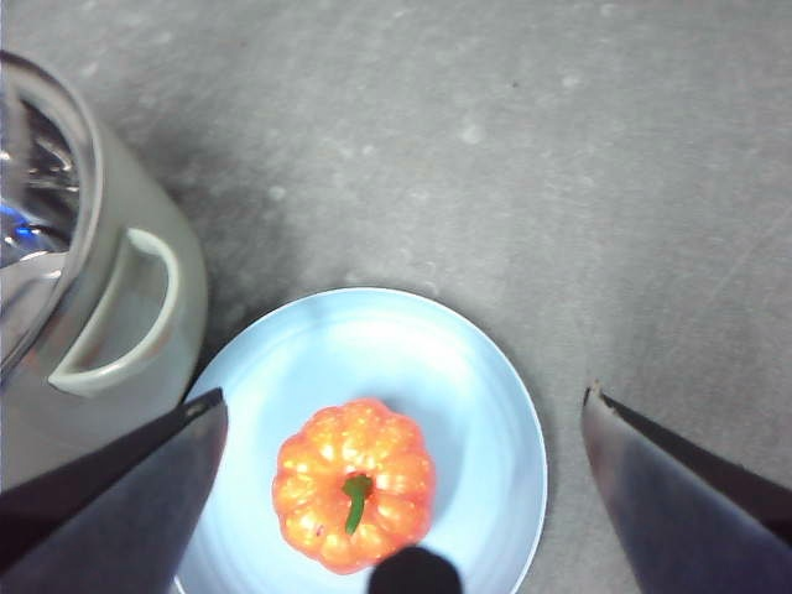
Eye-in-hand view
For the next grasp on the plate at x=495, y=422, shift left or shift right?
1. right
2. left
1
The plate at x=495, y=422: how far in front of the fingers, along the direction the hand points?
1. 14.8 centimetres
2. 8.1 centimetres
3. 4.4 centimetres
1
